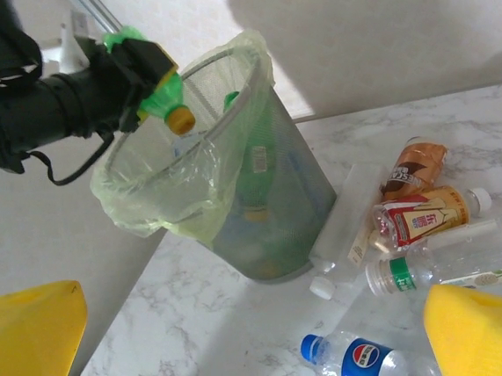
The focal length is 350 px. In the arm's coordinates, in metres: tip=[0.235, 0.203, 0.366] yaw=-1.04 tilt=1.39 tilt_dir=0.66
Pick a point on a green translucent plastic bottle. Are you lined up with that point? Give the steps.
Green translucent plastic bottle: pixel (161, 99)
Going straight down, the gripper lands: below the image
Gap right in the image: about -0.132 m
Gap up in the image: about 0.286 m
Image right, in the arm's axes = (cos(yaw), sin(yaw)) = (cos(-1.04), sin(-1.04)) = (0.506, -0.862)
Image up, in the arm's axes = (-sin(yaw), cos(yaw)) = (0.862, 0.506)
Move = gap right * image right + gap up * image up = -0.132 * (0.506, -0.862) + 0.286 * (0.862, 0.506) = (0.180, 0.259) m
Goal = tip + move = (0.235, 0.203) + (0.180, 0.259) = (0.415, 0.462) m
Distance to move = sqrt(0.180^2 + 0.259^2) = 0.315 m
Lined up (within 0.02 m)? 0.315 >= 0.02, so no
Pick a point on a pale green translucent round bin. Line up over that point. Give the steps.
Pale green translucent round bin: pixel (280, 183)
Going straight down, the gripper lands: below the image
Gap right in the image: about -0.085 m
Gap up in the image: about 0.284 m
Image right, in the arm's axes = (cos(yaw), sin(yaw)) = (cos(-1.04), sin(-1.04)) = (0.506, -0.862)
Image up, in the arm's axes = (-sin(yaw), cos(yaw)) = (0.862, 0.506)
Move = gap right * image right + gap up * image up = -0.085 * (0.506, -0.862) + 0.284 * (0.862, 0.506) = (0.202, 0.217) m
Goal = tip + move = (0.235, 0.203) + (0.202, 0.217) = (0.437, 0.420) m
Distance to move = sqrt(0.202^2 + 0.217^2) = 0.296 m
Lined up before the move (within 0.02 m)? 0.296 >= 0.02, so no
